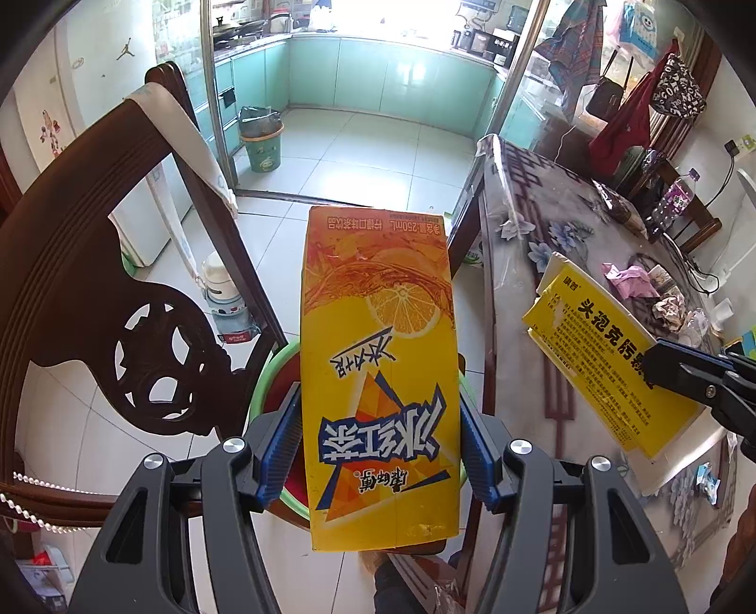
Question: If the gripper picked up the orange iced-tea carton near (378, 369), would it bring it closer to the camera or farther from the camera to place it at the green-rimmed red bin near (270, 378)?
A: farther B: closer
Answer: A

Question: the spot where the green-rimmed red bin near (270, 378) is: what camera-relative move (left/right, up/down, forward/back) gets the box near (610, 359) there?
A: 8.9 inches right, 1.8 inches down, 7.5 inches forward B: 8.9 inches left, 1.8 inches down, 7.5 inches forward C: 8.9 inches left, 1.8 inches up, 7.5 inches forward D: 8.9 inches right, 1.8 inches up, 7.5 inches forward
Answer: B

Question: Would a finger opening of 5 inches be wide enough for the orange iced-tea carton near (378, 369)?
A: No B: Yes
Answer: B

